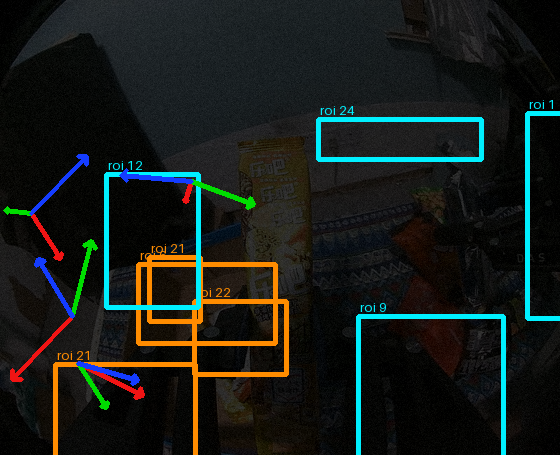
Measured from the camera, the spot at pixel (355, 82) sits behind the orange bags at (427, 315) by forty centimetres.
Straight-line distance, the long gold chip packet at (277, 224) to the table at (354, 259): twenty-eight centimetres.
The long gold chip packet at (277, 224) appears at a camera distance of eleven centimetres.
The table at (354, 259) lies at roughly thirty-five centimetres from the camera.
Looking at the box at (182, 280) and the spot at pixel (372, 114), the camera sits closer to the box at (182, 280).
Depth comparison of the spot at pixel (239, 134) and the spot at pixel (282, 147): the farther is the spot at pixel (239, 134).
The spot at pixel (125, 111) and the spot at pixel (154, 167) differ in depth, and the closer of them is the spot at pixel (125, 111).
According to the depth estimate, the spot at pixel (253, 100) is sixty-seven centimetres from the camera.
